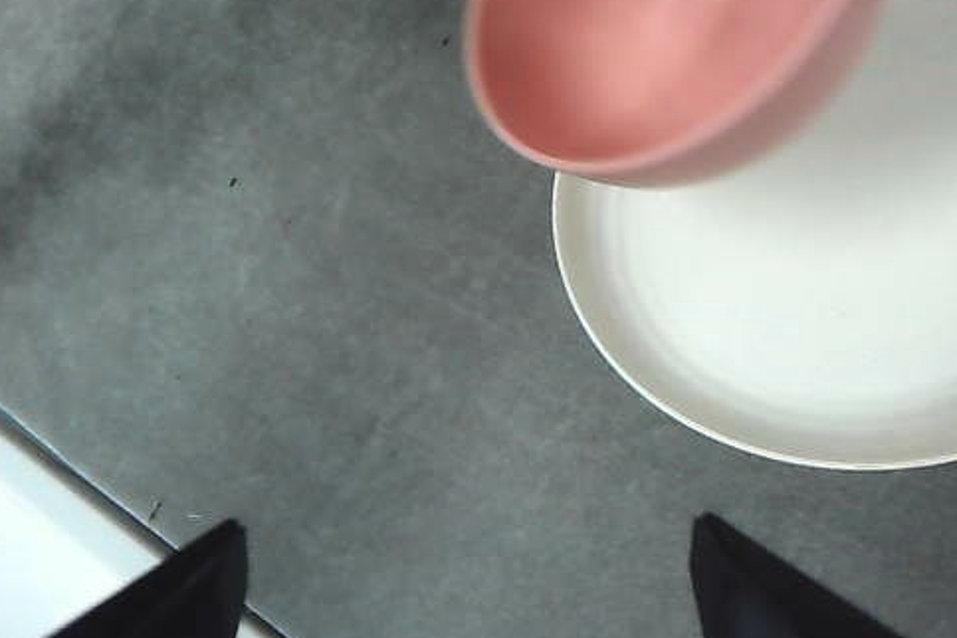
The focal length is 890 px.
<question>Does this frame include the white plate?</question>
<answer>Yes.</answer>
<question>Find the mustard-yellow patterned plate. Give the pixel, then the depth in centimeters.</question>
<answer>This image doesn't seem to have a mustard-yellow patterned plate in it.</answer>
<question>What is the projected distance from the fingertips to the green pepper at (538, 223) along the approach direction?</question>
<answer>No green pepper in view, so I can't say.</answer>
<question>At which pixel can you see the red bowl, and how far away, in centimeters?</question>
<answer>(670, 20), 29.0 centimetres</answer>
